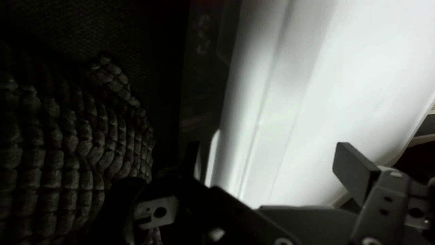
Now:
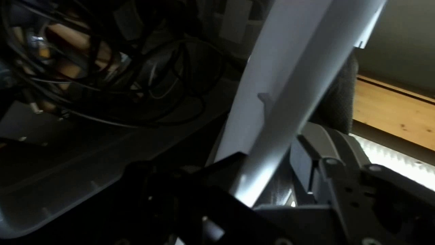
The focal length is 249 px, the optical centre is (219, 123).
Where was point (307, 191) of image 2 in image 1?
on the gripper
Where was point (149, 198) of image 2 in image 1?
on the gripper
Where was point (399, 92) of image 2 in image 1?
out of view
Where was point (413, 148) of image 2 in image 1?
out of view
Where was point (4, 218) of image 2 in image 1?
out of view
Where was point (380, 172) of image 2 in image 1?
on the gripper
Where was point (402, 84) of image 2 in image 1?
out of view
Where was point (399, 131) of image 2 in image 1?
out of view
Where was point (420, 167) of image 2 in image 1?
out of view
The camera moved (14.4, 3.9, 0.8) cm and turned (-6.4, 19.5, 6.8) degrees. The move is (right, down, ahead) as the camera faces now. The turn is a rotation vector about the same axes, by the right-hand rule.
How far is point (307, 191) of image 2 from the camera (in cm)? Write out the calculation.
Same point in image 1: it moves with the camera, so can't triangulate
Depth by eye ≈ 13.9 cm
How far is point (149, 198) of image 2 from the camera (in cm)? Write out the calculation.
Same point in image 1: it moves with the camera, so can't triangulate
Depth by eye ≈ 9.9 cm
